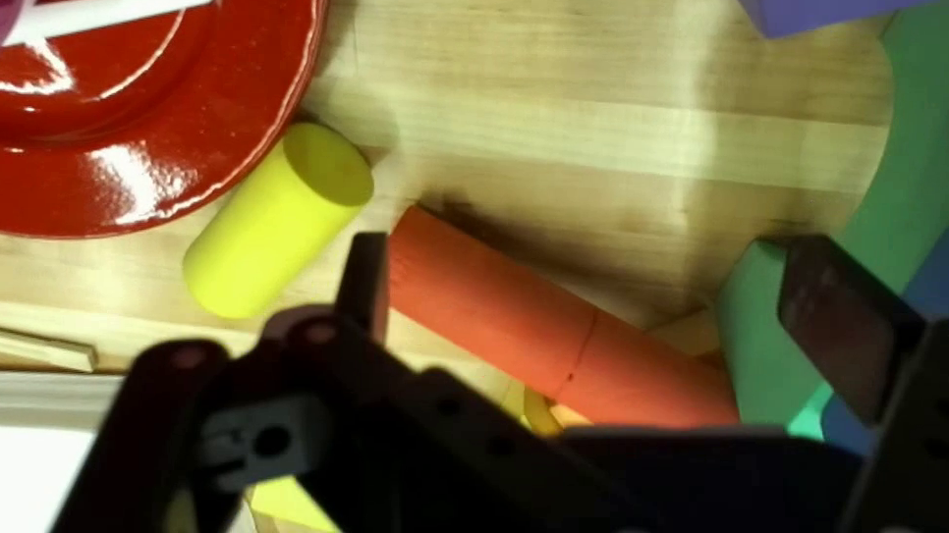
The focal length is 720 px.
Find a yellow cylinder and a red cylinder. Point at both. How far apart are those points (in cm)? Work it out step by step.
Yellow cylinder: pixel (276, 219), depth ~ 24.4 cm
Red cylinder: pixel (531, 317), depth ~ 24.9 cm
Offset across the image ~ 9.4 cm
Depth offset = 24.9 - 24.4 = 0.5 cm
Total distance = sqrt(offset across the image**2 + depth offset**2) = sqrt(9.4**2 + 0.5**2) = 9.4 cm
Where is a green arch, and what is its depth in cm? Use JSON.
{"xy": [943, 90], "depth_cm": 18.4}
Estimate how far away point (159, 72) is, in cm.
25.3
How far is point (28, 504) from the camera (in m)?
0.37
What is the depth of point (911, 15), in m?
0.21
